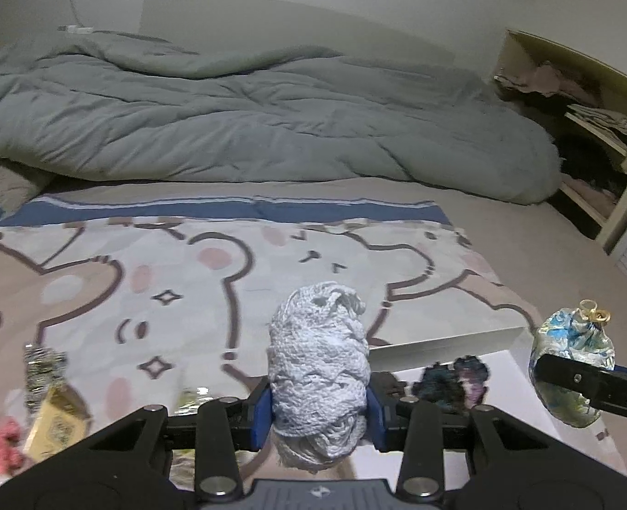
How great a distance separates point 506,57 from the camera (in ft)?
3.843

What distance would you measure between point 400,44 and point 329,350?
4.322 feet

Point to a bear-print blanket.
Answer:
[145, 283]

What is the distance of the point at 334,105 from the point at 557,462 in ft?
2.762

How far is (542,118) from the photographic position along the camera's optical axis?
1.114 metres

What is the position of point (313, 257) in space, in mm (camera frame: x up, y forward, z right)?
(-4, 515, 1)

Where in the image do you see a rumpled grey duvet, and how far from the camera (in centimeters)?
(238, 112), 71.6 centimeters

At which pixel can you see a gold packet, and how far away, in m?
(56, 419), 0.209 m

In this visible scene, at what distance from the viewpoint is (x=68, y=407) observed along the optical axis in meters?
0.227

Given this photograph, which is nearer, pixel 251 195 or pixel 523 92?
pixel 251 195

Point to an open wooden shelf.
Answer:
(596,122)

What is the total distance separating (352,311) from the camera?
141 millimetres

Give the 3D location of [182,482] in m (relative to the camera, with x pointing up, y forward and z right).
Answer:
(-0.165, 0.201, -0.100)

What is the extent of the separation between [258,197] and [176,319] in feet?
1.065

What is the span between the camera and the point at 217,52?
2.903ft

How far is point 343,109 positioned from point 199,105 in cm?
33.5

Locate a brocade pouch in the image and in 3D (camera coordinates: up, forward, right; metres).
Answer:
(570, 343), at (-0.052, 0.178, 0.174)

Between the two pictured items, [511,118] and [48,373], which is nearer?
[48,373]

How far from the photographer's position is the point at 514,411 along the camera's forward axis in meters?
0.349

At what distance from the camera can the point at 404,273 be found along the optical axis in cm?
52.8

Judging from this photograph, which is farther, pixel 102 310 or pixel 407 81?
pixel 407 81

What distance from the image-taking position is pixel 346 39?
3.385 ft

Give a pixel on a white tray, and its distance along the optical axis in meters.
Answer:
(449, 349), 0.385 meters
